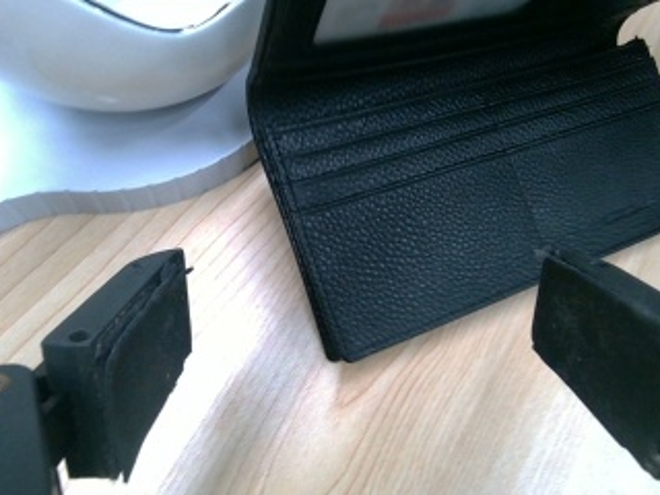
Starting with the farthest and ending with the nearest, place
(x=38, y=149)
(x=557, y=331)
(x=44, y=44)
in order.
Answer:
1. (x=38, y=149)
2. (x=44, y=44)
3. (x=557, y=331)

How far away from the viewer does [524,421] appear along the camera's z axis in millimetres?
161

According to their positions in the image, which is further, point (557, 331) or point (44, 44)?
point (44, 44)

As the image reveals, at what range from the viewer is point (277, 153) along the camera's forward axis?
0.519ft

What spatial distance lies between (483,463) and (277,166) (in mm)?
124

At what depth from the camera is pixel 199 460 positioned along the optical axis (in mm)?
141

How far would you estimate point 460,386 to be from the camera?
6.42 inches

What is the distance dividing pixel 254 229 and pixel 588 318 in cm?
12.7

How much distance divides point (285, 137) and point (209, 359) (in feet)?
0.27

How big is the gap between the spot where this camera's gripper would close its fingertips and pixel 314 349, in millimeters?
58

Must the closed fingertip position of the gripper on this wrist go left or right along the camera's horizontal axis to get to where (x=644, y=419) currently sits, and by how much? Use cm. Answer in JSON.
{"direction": "right", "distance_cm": 4.2}

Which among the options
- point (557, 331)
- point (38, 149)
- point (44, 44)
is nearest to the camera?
point (557, 331)

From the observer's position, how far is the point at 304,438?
0.487 feet

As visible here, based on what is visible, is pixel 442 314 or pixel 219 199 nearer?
pixel 442 314

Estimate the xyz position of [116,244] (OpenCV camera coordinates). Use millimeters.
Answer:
(-83, -1, 170)

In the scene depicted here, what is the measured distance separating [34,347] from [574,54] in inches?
9.62

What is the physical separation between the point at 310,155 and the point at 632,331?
11.4 cm

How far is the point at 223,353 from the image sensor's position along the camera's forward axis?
0.16 metres

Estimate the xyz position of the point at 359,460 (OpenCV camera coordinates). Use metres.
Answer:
(0.010, 0.070, 0.147)

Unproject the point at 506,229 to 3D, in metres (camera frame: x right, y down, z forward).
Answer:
(0.069, -0.007, 0.177)

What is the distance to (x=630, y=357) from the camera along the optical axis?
0.07 metres

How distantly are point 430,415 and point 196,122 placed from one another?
5.75 inches

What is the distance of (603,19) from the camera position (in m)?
0.19

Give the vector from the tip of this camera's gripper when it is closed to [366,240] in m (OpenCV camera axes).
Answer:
(0.007, -0.010, 0.048)

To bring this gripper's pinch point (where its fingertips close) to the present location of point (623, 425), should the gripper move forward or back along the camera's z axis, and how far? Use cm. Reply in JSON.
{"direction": "back", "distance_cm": 4.1}

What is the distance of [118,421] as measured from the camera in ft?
0.22

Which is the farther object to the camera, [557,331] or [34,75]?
[34,75]
